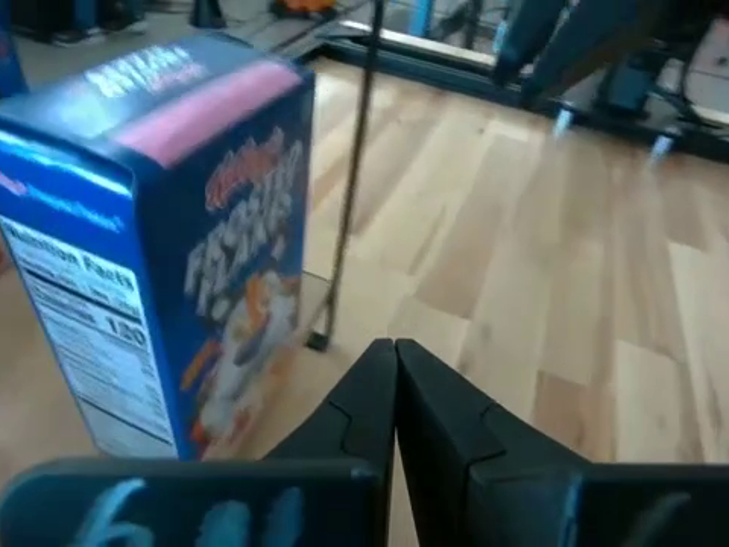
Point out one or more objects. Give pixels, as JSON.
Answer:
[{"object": "thin black post", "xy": [353, 167]}]

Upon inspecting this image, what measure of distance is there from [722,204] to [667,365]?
260mm

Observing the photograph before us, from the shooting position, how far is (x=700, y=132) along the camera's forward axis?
53.7 cm

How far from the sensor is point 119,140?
87mm

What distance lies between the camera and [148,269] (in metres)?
0.094

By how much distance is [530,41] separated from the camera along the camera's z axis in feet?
0.319

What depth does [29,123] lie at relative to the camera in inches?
3.43

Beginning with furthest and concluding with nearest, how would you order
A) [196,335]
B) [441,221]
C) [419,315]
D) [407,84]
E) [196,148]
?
[407,84], [441,221], [419,315], [196,335], [196,148]

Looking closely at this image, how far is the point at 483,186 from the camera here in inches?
17.19

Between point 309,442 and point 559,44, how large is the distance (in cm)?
8.7

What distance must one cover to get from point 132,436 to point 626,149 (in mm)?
561

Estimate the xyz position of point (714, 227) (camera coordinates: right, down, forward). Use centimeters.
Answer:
(30.7, -4.1, 43.4)

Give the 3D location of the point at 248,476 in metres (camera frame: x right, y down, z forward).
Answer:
(-0.008, 0.014, 0.034)

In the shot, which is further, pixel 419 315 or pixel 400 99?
pixel 400 99

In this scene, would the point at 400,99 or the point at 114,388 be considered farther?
the point at 400,99

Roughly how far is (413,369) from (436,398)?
12 millimetres

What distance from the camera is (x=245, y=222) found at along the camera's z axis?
12.3 centimetres

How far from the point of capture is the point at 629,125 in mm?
544
